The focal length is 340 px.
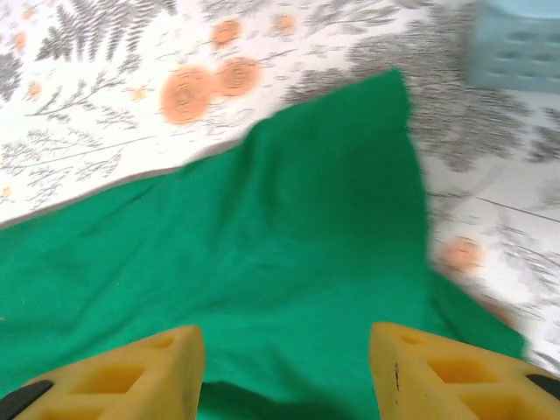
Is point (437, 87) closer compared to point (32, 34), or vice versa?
point (437, 87)

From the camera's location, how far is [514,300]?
0.587 ft

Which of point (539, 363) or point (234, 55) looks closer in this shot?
point (539, 363)

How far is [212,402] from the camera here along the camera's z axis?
0.19 metres

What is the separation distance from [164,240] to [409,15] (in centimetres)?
21.3

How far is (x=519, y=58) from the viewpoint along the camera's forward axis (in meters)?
0.16

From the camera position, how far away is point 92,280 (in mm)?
231

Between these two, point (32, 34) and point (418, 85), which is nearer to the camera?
point (418, 85)

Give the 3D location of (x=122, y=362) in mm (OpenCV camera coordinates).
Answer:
(-33, 32, 71)

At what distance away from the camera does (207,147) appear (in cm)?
24.3

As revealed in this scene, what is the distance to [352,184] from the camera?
0.18 meters

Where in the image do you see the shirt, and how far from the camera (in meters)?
(288,246), 0.189 meters

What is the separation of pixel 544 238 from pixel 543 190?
0.086 ft

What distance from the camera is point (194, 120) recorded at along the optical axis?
0.25 meters

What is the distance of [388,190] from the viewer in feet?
0.59

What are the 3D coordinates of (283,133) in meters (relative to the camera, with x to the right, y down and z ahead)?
(0.001, -0.043, 0.193)

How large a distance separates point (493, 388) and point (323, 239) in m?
0.13

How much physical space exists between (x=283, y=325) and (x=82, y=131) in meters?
0.23
